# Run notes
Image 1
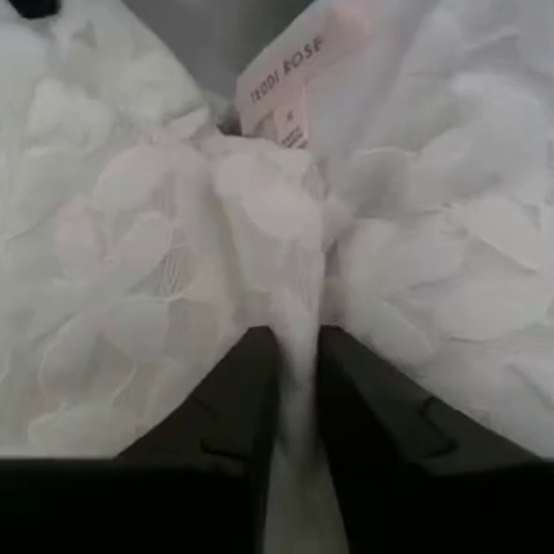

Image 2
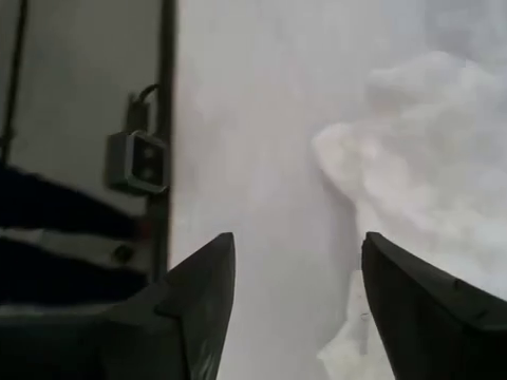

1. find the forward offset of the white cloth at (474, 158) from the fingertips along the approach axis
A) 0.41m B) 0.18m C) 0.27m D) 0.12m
D) 0.12m
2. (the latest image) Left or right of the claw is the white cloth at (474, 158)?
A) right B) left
A) right
